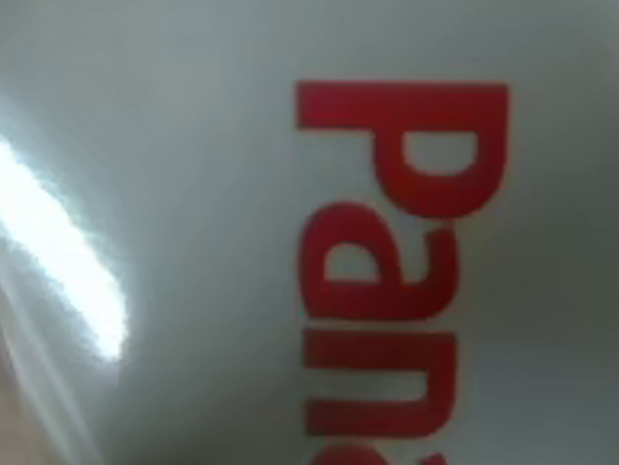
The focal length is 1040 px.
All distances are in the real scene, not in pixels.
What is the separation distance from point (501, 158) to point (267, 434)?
25 millimetres

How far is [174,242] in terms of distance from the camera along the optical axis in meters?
0.063

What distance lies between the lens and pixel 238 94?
57mm

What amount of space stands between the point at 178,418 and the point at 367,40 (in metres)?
0.029

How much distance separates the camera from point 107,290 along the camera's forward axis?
0.213 feet

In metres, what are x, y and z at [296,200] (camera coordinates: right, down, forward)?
(-0.001, -0.002, 0.060)

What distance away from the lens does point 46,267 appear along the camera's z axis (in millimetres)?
65

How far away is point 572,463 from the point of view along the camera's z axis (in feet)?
0.225

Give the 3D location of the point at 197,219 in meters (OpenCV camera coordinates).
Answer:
(-0.006, -0.001, 0.062)

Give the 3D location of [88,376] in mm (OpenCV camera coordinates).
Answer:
(-14, 9, 69)

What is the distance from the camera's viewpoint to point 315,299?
0.064 meters

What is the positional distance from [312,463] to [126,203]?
0.022 metres

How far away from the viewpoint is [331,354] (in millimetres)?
66

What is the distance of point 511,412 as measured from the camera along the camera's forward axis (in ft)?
0.219

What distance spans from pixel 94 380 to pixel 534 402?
28 mm

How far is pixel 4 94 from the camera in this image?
0.193 ft
